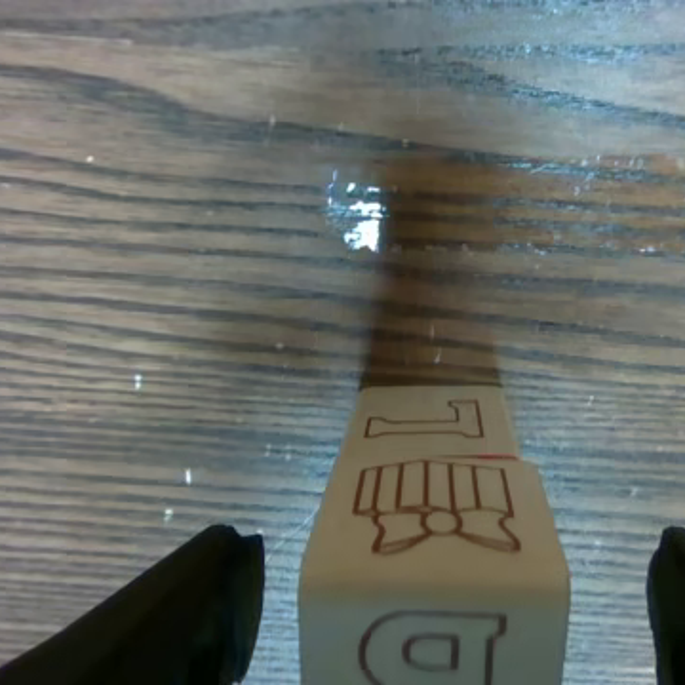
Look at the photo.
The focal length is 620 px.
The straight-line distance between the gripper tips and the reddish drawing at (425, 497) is 1.7 cm.
